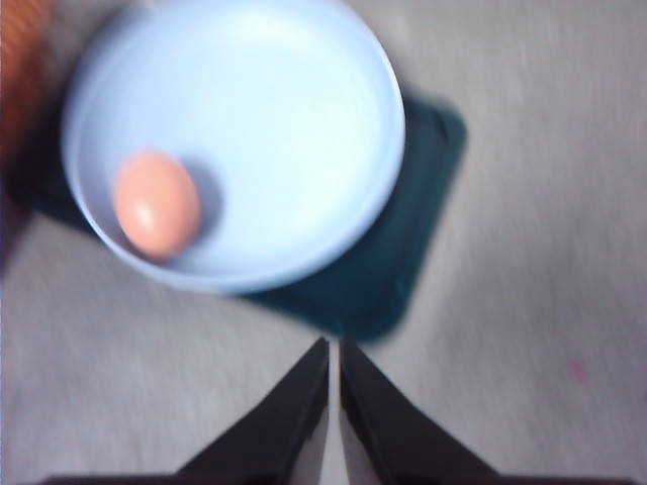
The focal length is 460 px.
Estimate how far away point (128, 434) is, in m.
0.242
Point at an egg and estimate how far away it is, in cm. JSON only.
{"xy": [156, 199], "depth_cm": 24.0}
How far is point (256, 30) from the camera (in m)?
0.309
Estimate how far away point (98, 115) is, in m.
0.289
